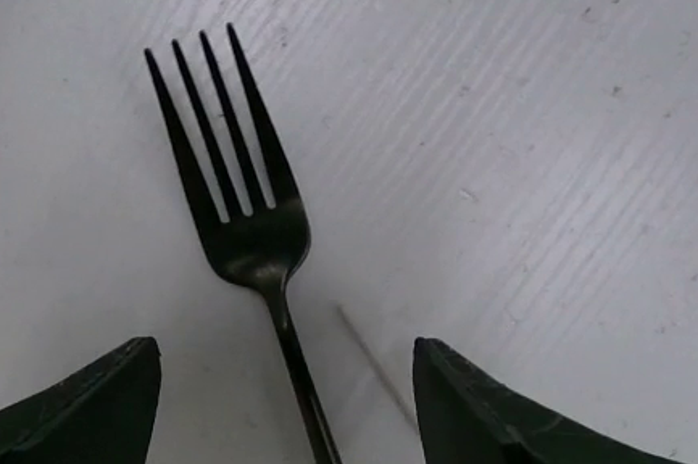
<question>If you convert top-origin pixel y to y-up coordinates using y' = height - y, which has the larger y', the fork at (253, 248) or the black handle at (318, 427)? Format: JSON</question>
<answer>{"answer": "the fork"}</answer>
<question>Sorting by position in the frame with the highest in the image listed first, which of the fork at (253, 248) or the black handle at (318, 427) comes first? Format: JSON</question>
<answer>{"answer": "the fork"}</answer>
